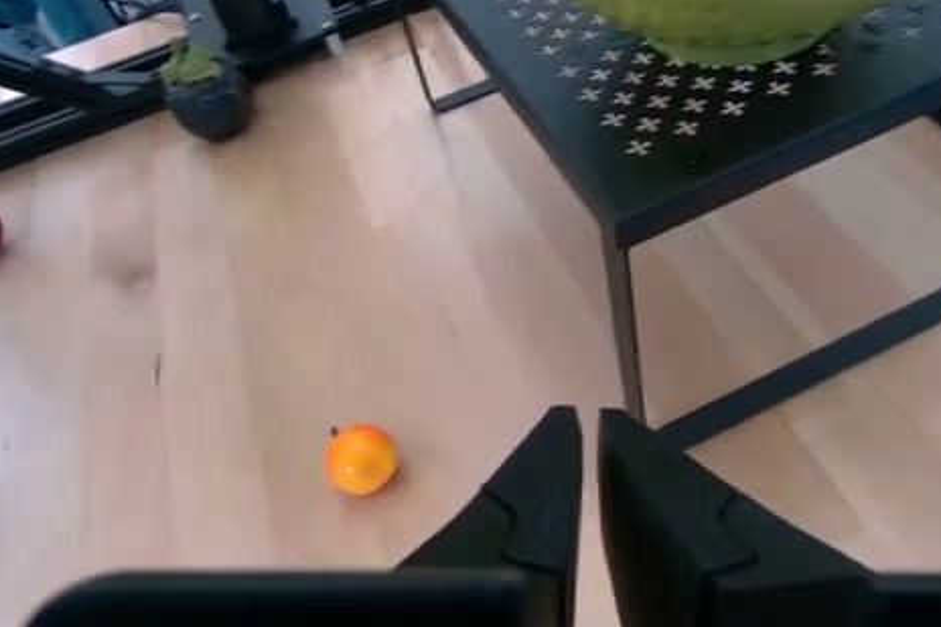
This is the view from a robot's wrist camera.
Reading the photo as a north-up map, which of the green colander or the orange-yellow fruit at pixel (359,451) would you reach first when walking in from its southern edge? the orange-yellow fruit
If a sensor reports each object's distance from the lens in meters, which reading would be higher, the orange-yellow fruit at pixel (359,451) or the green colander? the orange-yellow fruit
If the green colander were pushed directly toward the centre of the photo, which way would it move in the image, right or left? left
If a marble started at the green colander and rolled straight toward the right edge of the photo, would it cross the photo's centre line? no
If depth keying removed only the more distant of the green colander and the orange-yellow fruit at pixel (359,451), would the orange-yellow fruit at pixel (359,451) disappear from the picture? yes
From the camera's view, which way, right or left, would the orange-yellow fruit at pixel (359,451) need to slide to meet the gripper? right
